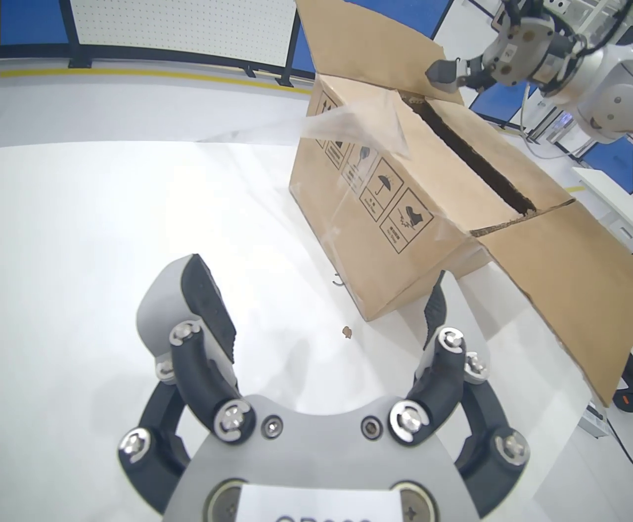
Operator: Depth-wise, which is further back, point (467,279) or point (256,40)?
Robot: Point (256,40).
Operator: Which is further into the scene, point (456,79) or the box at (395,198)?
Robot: Point (456,79).
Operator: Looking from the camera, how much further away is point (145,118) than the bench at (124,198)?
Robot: 99.9 cm.
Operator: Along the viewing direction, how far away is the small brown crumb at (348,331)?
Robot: 27.1 cm.
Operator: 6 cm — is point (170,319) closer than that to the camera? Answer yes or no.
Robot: No.
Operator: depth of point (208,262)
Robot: 26.4 cm.
